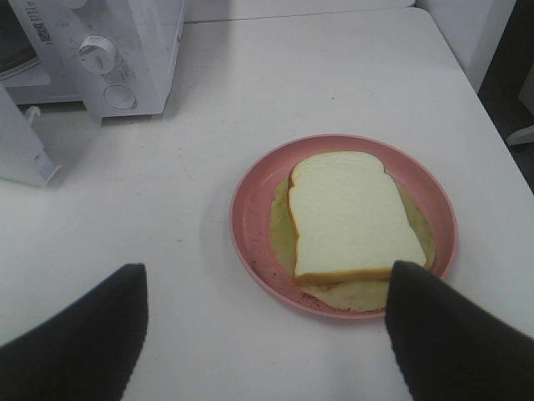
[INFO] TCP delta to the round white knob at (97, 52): left: 17 centimetres, then up: 4 centimetres, then forward: 36 centimetres
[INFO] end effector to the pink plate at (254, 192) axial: 31 centimetres
